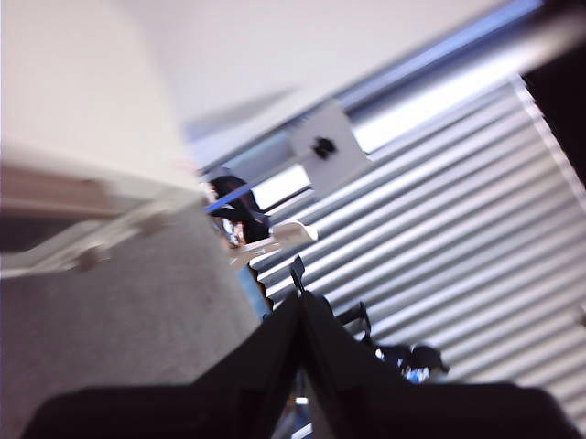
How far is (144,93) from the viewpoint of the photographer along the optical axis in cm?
42.4

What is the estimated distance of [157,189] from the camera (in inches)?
14.08

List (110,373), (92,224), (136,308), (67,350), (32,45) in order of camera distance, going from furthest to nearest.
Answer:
(136,308)
(110,373)
(67,350)
(92,224)
(32,45)

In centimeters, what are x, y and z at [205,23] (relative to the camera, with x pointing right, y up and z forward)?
(-18.0, 37.7, 79.7)

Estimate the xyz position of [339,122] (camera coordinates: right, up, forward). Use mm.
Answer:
(131, 325, 1376)

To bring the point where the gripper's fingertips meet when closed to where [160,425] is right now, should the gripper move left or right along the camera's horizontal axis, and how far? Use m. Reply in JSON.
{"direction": "left", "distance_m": 0.018}

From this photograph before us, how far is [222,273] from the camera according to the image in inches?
36.93

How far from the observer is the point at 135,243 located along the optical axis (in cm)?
66.1

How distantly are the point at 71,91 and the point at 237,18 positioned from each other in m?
0.637

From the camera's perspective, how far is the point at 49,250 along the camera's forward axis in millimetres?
375

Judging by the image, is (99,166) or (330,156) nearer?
(99,166)

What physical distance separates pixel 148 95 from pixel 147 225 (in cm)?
13.7

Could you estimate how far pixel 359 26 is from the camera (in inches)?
45.87

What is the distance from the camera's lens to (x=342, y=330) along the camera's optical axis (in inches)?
4.02

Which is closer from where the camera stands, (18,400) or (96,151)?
(96,151)

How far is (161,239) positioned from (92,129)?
48.5 centimetres

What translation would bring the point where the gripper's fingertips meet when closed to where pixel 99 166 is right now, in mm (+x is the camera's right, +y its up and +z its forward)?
(-133, 65, 152)

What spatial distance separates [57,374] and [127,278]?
0.199m

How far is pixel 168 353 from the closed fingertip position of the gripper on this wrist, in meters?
0.543

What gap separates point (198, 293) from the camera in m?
0.781

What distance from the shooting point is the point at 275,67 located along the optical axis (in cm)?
114.8

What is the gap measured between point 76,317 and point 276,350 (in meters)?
0.464

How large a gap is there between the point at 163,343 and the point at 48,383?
0.208 metres

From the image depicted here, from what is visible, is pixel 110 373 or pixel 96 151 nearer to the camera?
pixel 96 151

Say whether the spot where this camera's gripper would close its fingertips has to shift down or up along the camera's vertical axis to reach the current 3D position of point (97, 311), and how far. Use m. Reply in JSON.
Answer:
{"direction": "down", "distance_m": 0.082}

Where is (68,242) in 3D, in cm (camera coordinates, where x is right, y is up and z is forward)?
(-20.9, -2.0, 37.7)

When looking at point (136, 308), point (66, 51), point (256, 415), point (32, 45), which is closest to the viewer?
point (256, 415)
